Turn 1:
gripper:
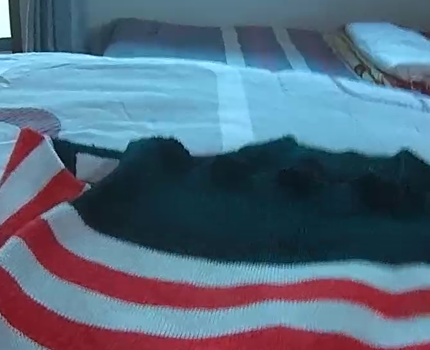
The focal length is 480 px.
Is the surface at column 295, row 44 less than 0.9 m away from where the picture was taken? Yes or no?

no

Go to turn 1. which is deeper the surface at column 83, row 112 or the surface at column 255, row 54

surface at column 255, row 54

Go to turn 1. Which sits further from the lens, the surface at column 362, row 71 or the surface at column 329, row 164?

surface at column 362, row 71

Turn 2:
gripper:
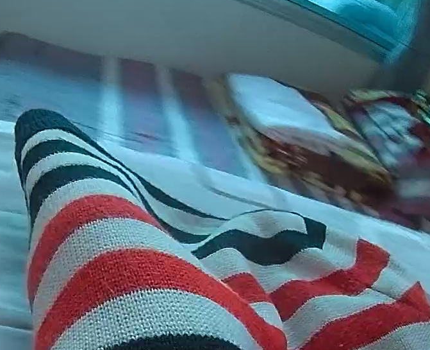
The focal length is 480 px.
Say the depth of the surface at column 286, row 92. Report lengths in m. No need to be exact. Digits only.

1.7

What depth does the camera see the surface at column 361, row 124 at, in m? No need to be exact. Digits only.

1.8

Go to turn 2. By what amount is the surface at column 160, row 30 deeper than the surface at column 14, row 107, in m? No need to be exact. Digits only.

0.7

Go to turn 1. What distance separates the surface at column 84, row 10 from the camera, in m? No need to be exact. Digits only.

1.7

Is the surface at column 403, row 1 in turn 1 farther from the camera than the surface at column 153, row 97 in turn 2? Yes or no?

yes

